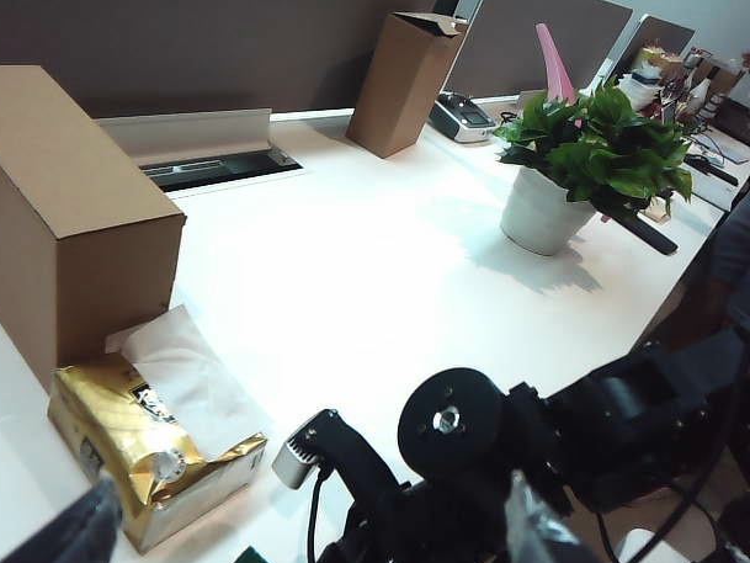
Q1. How much approach distance remains between the fingertips and the tissue pack located at (x=153, y=441)? Roughly is fine.
A1. 22cm.

Q2. Determine the left-right offset of the tissue pack located at (x=153, y=441) from the fingertips. Roughly is fine.
A2. Left: 14cm.

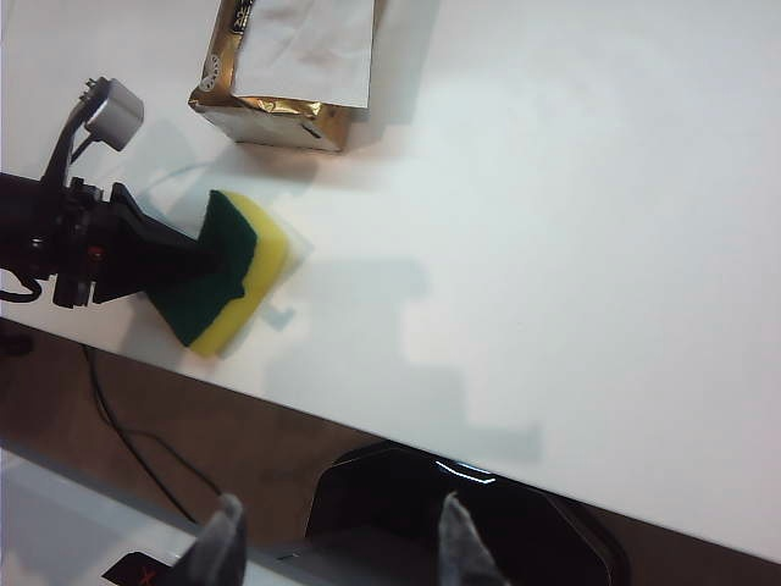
Q3. How much approach distance remains between the fingertips and the tissue pack located at (x=287, y=73)? Roughly is fine.
A3. 30cm.

Q4. Determine the left-right offset of the sponge located at (x=233, y=281) from the fingertips. Roughly is fine.
A4. Left: 11cm.

